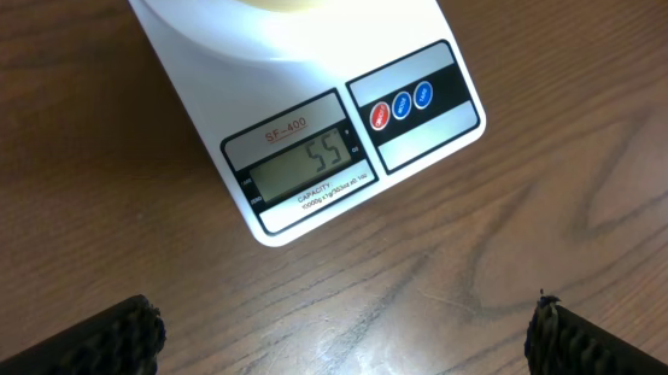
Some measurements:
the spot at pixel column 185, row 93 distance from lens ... 19 centimeters.
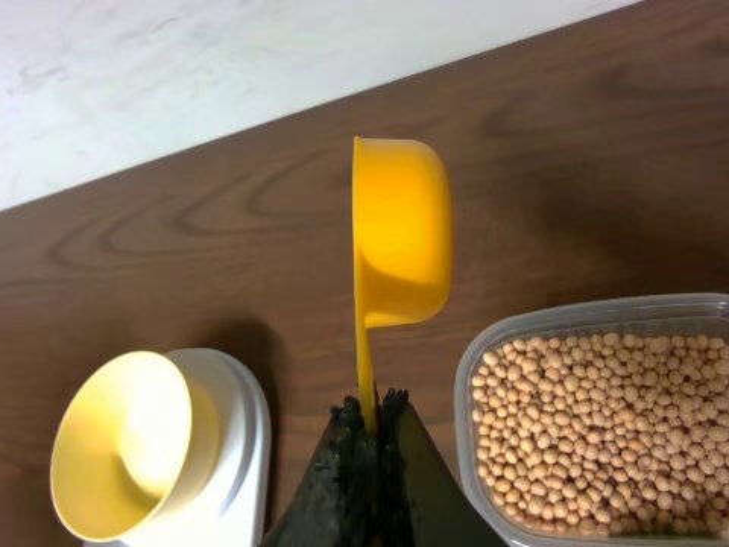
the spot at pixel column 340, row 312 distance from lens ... 40 centimeters.
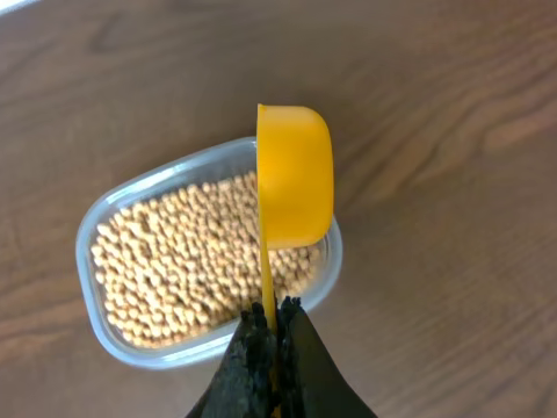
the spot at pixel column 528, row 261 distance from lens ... 29 centimeters.
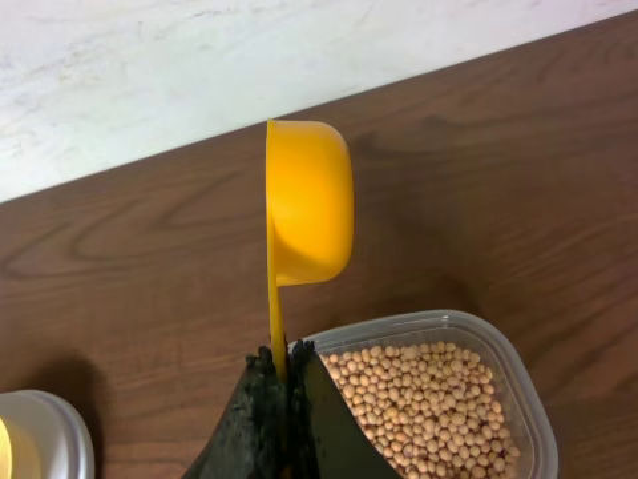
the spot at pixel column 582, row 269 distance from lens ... 36 centimeters.
